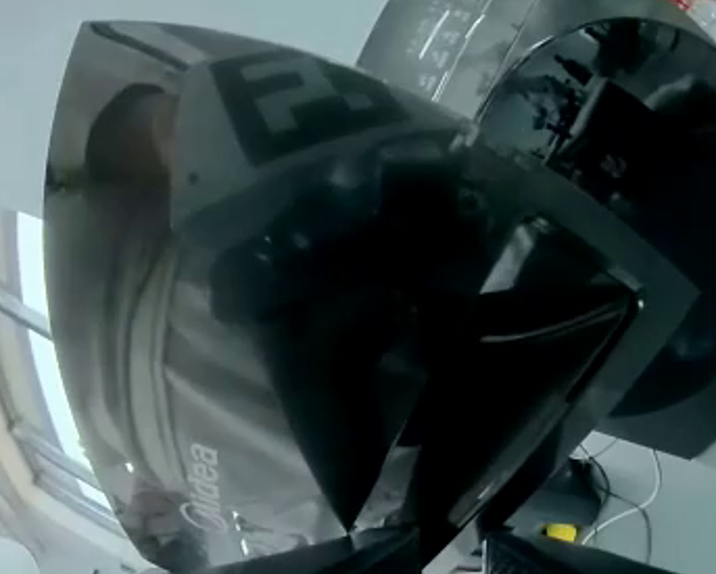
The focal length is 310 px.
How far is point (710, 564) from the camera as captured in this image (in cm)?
17.9

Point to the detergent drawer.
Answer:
[418,307]

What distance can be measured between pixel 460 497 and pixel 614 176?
753 mm

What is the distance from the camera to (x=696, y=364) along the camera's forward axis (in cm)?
27.6

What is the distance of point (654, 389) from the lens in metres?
0.304

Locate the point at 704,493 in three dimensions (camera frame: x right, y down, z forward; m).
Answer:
(0.658, 0.375, 0.278)

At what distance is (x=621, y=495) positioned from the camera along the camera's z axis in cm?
48.2

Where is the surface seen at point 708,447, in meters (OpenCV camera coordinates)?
(0.687, 0.288, 0.317)

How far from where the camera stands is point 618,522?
0.442 meters

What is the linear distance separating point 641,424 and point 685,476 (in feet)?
0.849

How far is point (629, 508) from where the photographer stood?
1.433ft

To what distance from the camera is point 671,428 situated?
33.2cm

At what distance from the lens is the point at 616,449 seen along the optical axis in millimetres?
574
